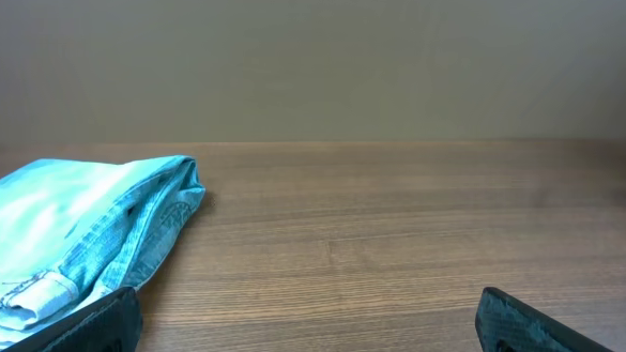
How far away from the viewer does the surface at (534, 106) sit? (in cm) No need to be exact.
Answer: Maybe 65cm.
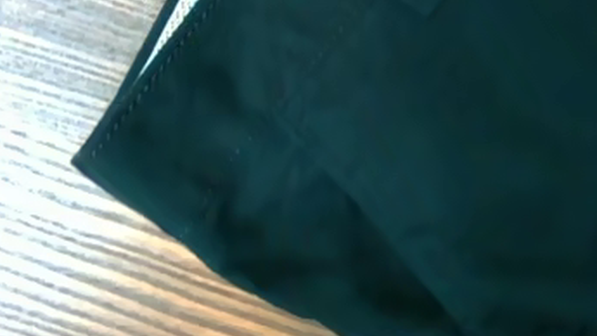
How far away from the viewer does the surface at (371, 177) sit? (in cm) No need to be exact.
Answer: Maybe 19cm.
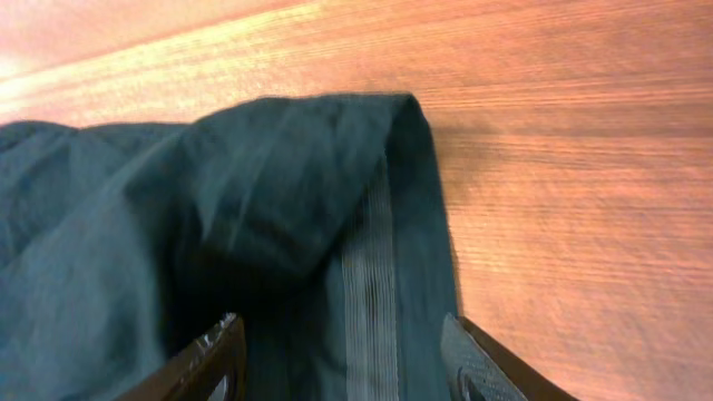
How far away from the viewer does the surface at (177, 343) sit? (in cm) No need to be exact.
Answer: Maybe 14cm.
